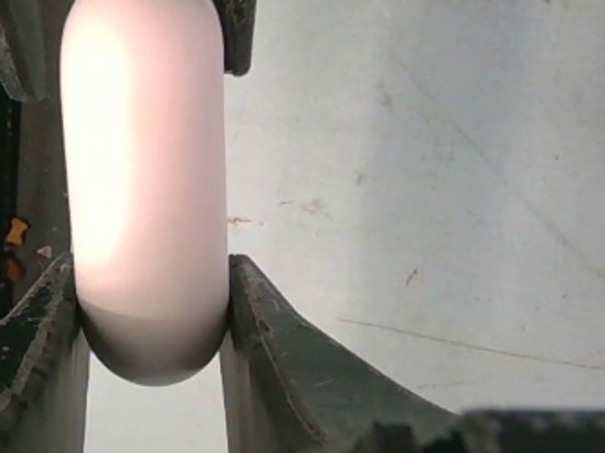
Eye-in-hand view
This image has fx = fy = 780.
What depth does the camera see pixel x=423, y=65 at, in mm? 244
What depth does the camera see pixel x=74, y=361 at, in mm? 111
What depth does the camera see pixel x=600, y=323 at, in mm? 263
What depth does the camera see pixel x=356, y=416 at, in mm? 77
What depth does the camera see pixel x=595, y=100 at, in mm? 245
